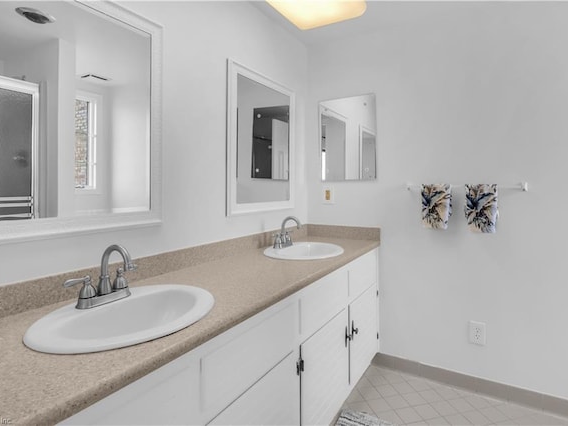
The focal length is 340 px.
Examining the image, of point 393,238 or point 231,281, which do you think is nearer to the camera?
point 231,281

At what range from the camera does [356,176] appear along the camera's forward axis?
2365mm

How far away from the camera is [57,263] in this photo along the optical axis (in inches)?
45.0

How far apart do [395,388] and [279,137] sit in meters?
1.74

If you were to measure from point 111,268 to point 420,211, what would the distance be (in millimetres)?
1749

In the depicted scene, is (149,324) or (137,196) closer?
(149,324)

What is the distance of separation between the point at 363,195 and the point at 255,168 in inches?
31.4

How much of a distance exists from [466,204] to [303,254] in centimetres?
101

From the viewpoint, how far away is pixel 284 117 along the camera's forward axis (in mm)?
2310

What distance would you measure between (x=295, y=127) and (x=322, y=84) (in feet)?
1.27

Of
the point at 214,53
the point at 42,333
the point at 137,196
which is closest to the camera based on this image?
the point at 42,333

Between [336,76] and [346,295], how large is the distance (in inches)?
61.3

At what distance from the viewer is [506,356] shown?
1.93m

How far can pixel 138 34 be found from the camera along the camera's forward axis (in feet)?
4.50

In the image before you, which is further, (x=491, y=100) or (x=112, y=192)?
(x=491, y=100)

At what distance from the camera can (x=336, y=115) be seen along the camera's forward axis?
243 cm

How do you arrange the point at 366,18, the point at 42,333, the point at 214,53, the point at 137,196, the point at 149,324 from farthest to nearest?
the point at 366,18 → the point at 214,53 → the point at 137,196 → the point at 149,324 → the point at 42,333

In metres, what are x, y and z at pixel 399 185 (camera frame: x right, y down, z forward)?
(0.76, -0.18, 2.22)

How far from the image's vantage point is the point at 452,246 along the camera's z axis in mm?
2067

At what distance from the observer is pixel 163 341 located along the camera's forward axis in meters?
0.82

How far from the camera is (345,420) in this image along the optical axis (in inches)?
70.3

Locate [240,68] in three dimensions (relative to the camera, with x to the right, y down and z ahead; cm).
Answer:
(-24, -80, 190)

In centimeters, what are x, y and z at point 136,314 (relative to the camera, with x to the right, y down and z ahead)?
(-49, 34, 115)
